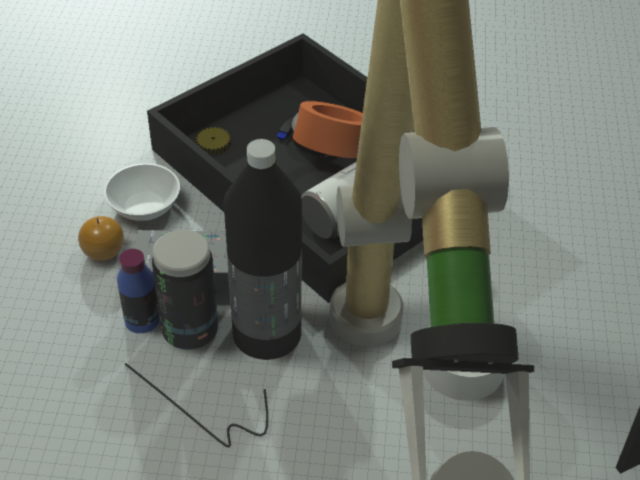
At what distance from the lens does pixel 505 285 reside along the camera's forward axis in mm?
1426

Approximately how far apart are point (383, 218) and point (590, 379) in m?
0.35

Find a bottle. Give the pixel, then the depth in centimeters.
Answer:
(137,292), 130.3 centimeters

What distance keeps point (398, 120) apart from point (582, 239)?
546 millimetres

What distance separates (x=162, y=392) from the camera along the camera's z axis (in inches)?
50.89

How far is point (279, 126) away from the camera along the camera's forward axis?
164.3cm

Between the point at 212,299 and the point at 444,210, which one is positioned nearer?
the point at 444,210

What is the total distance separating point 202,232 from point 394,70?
0.50m

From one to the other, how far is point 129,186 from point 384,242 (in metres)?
0.46

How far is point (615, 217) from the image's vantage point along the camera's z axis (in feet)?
4.98

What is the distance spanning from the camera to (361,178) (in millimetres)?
1148

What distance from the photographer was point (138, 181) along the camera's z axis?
1.53 meters

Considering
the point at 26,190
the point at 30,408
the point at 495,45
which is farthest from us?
the point at 495,45

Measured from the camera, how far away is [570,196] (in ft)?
5.08

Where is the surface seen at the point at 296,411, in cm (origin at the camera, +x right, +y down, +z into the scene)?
(-2.8, 20.6, 128.0)

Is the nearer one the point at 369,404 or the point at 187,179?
the point at 369,404

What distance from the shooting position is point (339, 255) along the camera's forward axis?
1.36m

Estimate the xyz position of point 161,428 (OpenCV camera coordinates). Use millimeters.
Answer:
(-187, 223, 1261)
